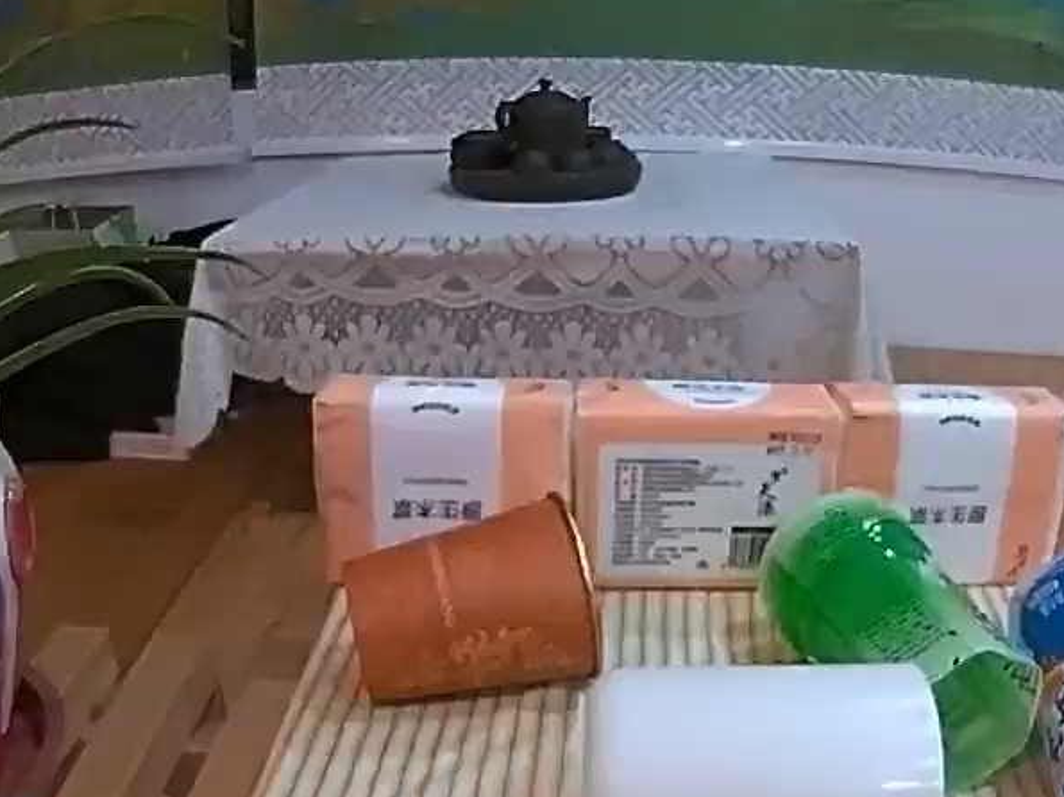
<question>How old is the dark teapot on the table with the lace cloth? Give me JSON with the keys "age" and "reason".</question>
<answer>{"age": null, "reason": "A photo can't show how old the teapot is, so I can't tell."}</answer>
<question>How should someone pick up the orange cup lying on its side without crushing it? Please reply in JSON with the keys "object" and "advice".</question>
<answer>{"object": "orange cup", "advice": "Grip it lightly around the side, lift it slowly, and squeeze no harder than needed, since its wall may be thin."}</answer>
<question>Teleop here, how wide is the orange paper cup located at (478, 603) so I can set the jaws?</question>
<answer>The true width of the orange paper cup located at (478, 603) is 8.5 centimetres.</answer>
<question>Between the white cup located at (764, 790) and the orange paper cup located at (478, 603), which is at greater depth?</question>
<answer>Seen from the camera, of the white cup located at (764, 790) and the orange paper cup located at (478, 603) the further one is the orange paper cup.</answer>
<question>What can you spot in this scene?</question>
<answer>I can see an orange cup, a white cylindrical object, a green bottle-like container, three orange and white packages, a dark teapot on a tray, a lace tablecloth and some long green leaves.</answer>
